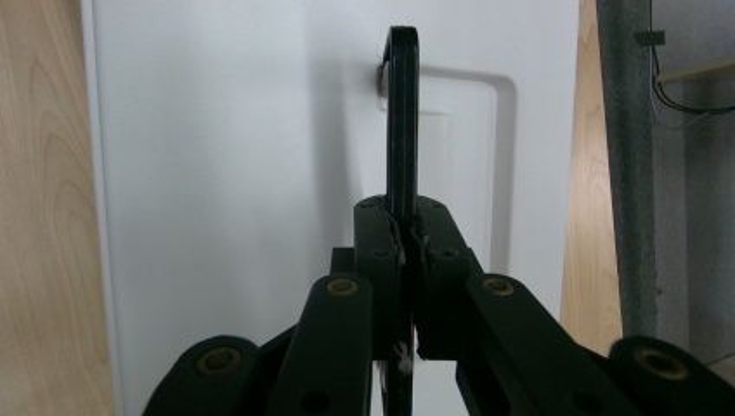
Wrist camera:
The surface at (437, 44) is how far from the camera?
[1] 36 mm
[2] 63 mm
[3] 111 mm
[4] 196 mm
[4] 196 mm
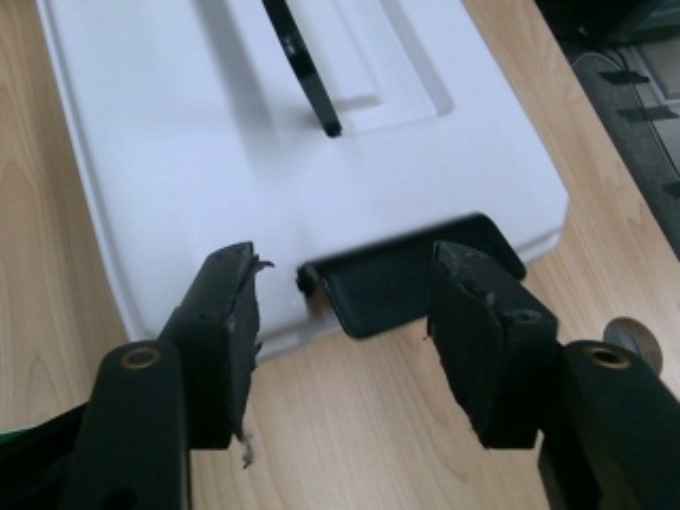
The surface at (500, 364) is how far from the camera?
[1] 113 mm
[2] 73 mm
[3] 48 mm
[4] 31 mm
[2] 73 mm
